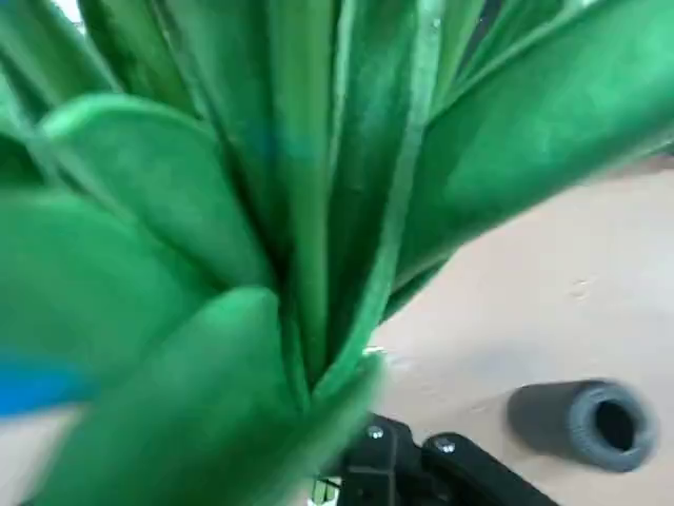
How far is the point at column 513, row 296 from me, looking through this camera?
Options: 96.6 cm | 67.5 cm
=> 67.5 cm
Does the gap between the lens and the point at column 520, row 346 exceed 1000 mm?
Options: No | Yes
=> No
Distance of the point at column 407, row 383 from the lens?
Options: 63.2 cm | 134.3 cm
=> 63.2 cm
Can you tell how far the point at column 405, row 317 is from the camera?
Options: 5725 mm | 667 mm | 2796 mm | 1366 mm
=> 667 mm
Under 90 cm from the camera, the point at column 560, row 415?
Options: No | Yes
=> Yes
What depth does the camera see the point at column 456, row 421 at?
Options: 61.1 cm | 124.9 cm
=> 61.1 cm
